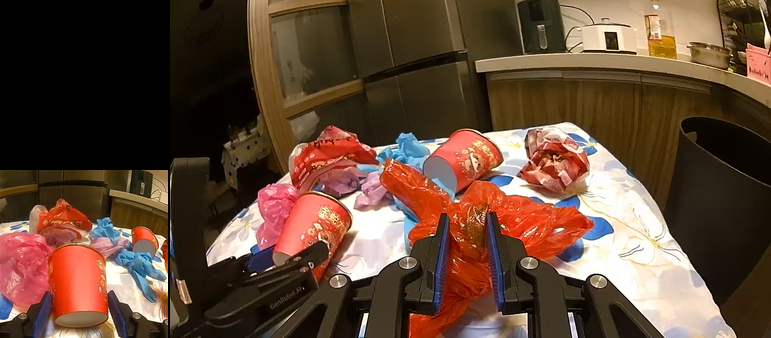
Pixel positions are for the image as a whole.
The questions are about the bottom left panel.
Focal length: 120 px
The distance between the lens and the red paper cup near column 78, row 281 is 4 inches.
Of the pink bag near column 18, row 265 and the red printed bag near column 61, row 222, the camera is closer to the pink bag.
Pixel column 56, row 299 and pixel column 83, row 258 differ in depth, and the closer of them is pixel column 56, row 299.
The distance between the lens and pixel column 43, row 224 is 7 inches.
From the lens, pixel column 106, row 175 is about 27 inches away.
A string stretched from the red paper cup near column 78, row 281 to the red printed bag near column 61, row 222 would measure 5 inches.
